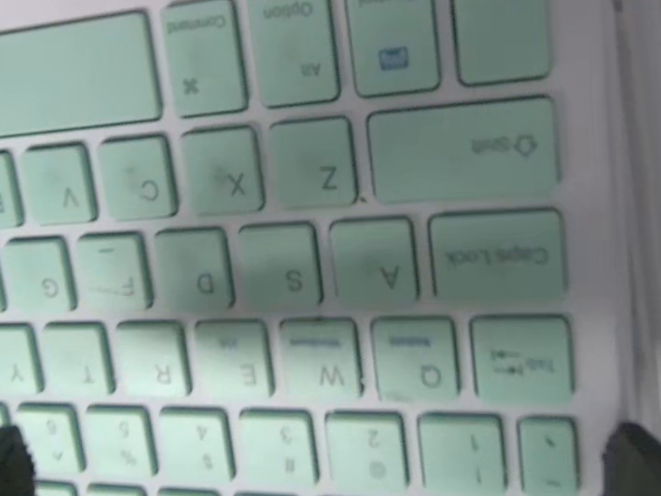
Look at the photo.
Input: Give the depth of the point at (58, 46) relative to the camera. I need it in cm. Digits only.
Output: 10.2
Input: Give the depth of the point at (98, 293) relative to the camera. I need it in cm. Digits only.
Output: 11.7
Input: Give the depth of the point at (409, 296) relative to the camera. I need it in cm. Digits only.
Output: 10.0
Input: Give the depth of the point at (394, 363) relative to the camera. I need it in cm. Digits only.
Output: 10.5
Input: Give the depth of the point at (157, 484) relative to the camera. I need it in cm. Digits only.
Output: 12.7
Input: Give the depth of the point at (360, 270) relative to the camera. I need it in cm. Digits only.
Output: 10.1
